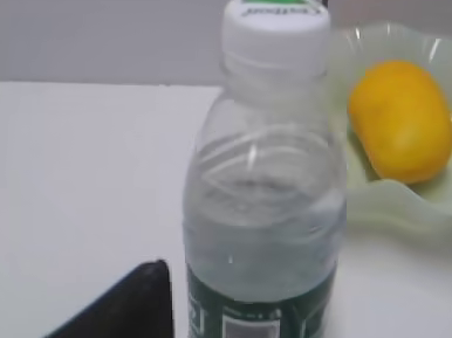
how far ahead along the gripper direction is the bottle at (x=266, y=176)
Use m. 0.065
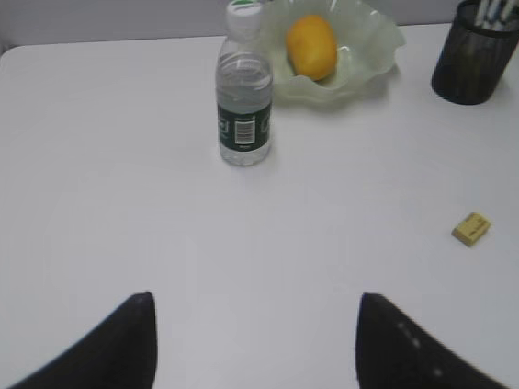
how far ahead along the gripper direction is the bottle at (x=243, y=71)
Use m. 0.349
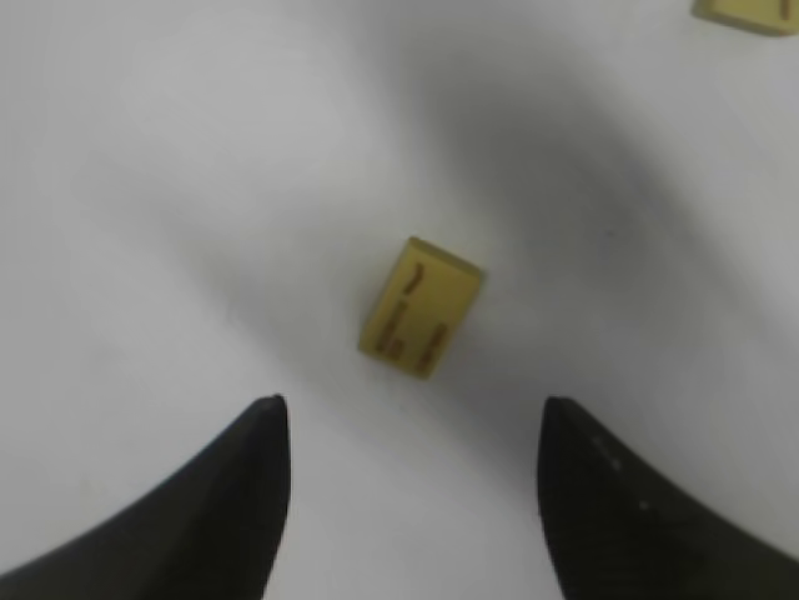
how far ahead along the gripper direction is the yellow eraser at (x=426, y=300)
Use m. 0.050
